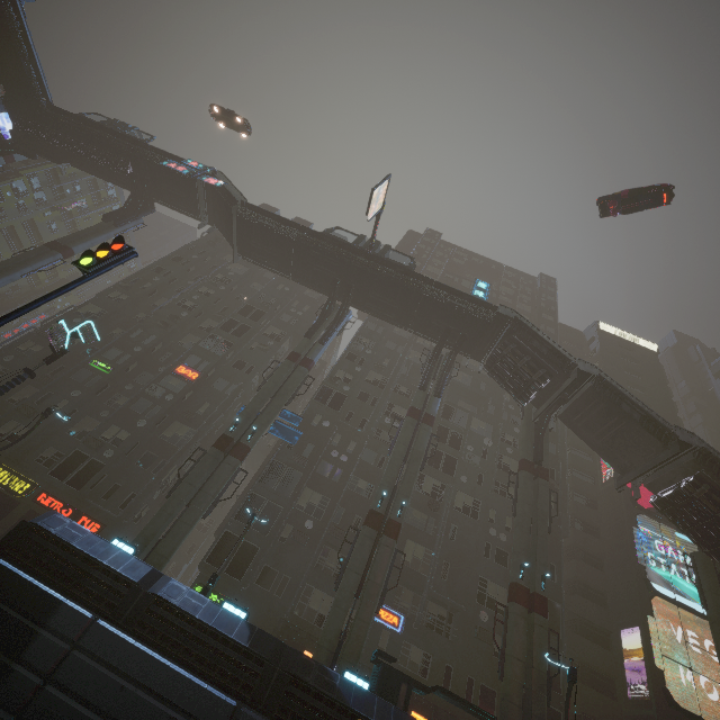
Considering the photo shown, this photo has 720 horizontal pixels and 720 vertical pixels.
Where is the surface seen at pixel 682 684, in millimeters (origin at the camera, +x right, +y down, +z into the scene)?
(21893, 22046, 24453)

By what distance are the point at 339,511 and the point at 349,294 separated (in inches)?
714

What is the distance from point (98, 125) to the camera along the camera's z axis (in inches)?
1421

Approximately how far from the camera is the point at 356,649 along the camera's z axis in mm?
17359

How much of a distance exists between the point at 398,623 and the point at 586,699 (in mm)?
14844

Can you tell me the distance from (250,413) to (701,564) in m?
32.5

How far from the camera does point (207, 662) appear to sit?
13.2 metres

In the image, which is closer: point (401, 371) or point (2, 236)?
point (401, 371)

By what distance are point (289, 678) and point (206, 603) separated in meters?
4.33

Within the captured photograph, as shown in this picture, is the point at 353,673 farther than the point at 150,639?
Yes

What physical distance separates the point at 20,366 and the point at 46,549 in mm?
22559

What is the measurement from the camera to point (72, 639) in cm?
1240

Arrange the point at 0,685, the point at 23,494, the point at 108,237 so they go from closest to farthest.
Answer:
1. the point at 0,685
2. the point at 23,494
3. the point at 108,237

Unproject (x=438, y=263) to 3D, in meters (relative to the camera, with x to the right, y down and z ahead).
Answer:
(12.90, -15.86, 59.38)

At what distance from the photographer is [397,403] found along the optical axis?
3731cm

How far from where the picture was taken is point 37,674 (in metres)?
11.8

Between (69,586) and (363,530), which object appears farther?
(363,530)

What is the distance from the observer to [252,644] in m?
13.9

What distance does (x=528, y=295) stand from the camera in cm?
5869

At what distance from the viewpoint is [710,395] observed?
6969 cm

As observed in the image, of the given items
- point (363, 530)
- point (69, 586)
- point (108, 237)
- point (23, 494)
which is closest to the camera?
point (69, 586)

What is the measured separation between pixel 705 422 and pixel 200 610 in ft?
276

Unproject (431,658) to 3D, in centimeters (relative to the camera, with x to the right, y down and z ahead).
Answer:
(465, 1945, 2344)
